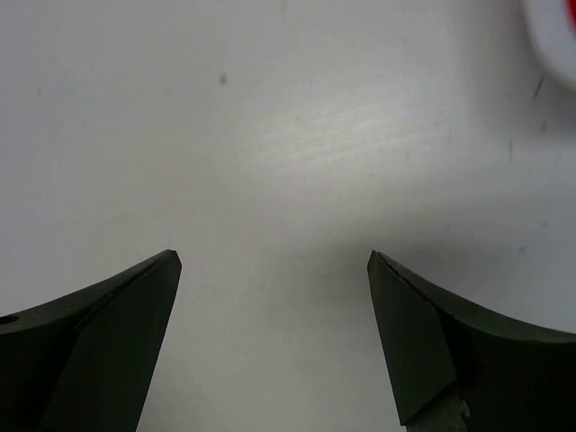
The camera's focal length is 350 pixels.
Is the spot at <104, 296> more than 7 cm from where the picture was taken? Answer yes or no.
=> Yes.
What distance separates the spot at <22, 308> from the spot at <318, 229>?
=> They're about 35.9 cm apart.
camera to the spot at <318, 229> longer than camera to the spot at <34, 301>? Answer yes or no.
=> No.
What's the straight distance from the spot at <34, 301> over to the spot at <65, 414>?
=> 39.5 cm
Estimate depth: the spot at <65, 414>.
=> Approximately 7.6 cm.
What distance separates the spot at <22, 308> from the camera?
=> It's roughly 39.8 cm from the lens.
How far away does the spot at <166, 303> sit from the point where this was shot?
=> It's 13.6 cm away.
Give me the depth of the spot at <154, 230>.
=> 33.0 cm from the camera.
